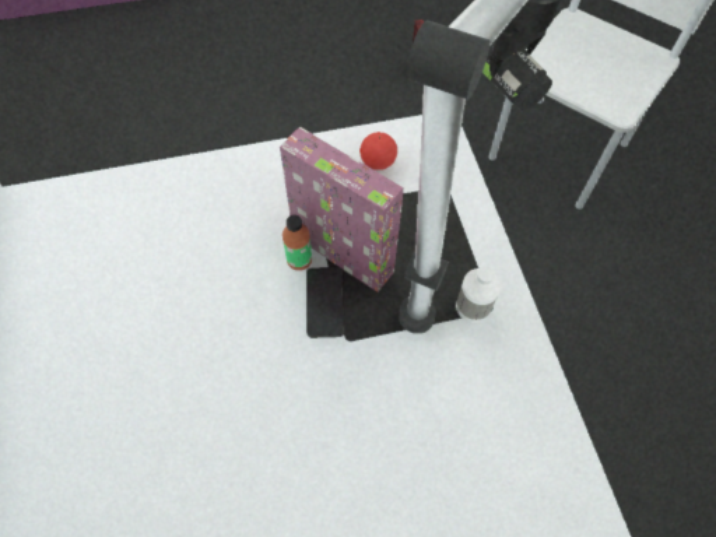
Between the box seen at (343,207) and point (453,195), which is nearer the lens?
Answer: The box seen at (343,207).
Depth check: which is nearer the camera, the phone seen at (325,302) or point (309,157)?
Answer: Point (309,157).
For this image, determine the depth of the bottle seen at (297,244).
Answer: 119.0 cm.
